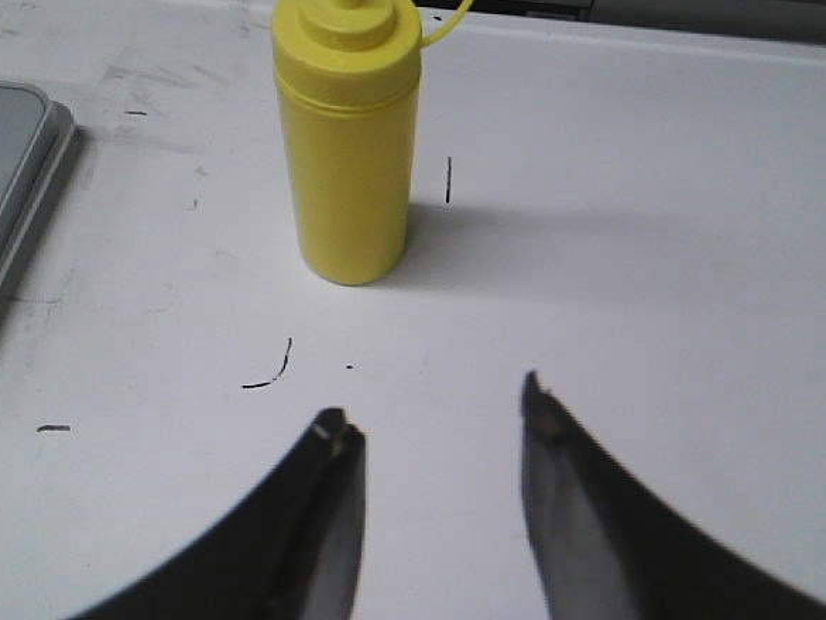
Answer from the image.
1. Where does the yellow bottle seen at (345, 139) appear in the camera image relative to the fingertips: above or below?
above
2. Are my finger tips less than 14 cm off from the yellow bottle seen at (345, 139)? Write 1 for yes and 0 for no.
0
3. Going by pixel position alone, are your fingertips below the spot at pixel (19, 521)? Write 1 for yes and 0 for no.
0
